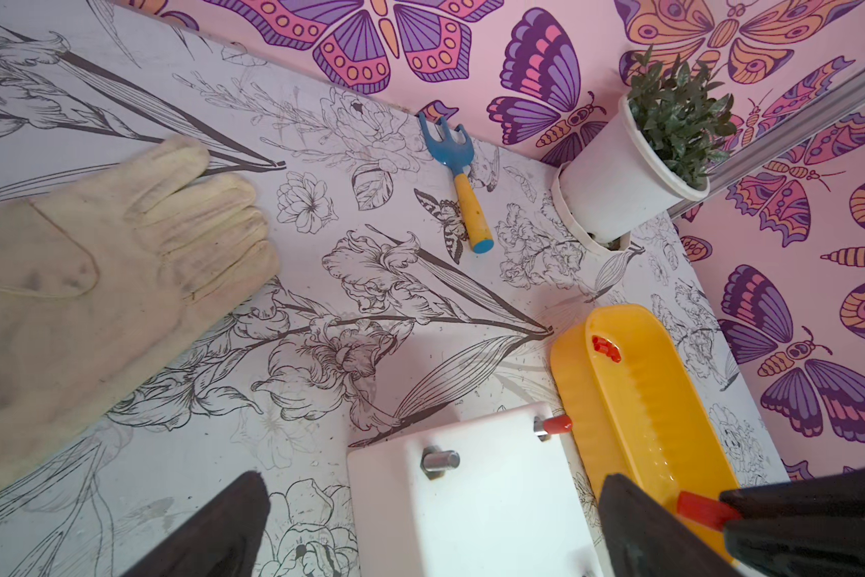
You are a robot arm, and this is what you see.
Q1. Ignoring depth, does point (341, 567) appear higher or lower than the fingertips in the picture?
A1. lower

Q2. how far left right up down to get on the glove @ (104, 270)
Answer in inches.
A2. left: 8.5 inches, up: 0.1 inches

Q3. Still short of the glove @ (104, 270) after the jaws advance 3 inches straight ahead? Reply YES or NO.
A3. YES

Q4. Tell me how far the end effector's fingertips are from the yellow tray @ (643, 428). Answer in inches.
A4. 17.0 inches

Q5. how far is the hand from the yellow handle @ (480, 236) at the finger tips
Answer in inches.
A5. 12.6 inches

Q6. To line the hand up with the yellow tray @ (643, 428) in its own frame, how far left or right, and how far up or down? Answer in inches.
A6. right: 10.2 inches, down: 9.4 inches

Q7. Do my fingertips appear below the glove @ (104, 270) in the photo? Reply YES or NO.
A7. YES

